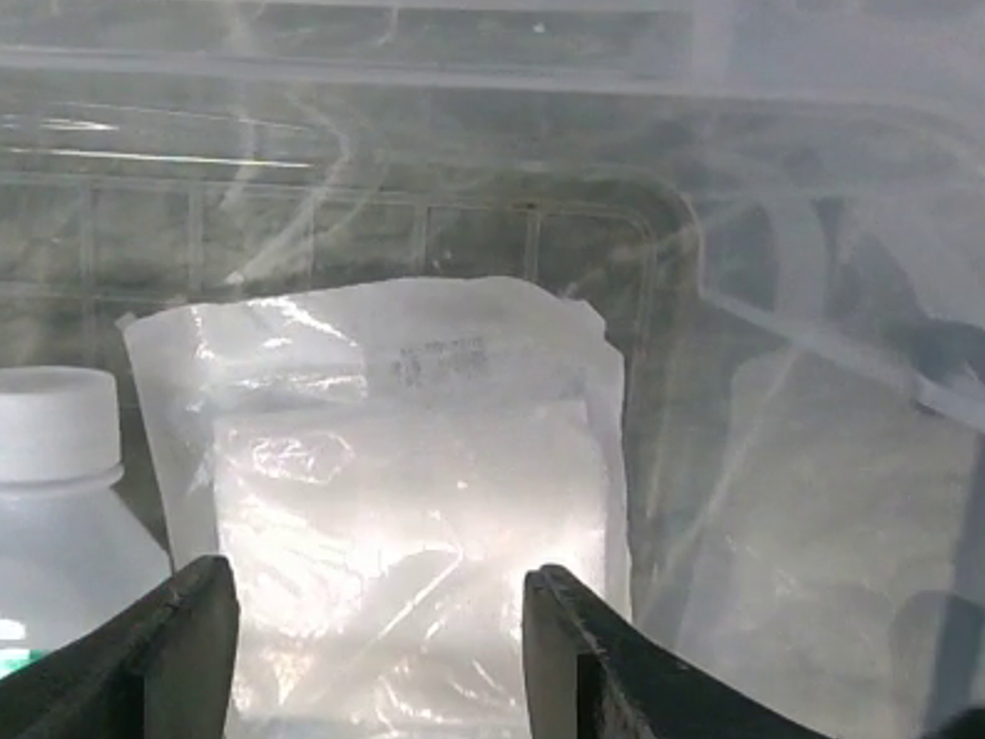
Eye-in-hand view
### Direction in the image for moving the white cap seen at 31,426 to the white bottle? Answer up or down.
down

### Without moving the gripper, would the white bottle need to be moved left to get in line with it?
no

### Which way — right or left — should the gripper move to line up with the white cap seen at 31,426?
left

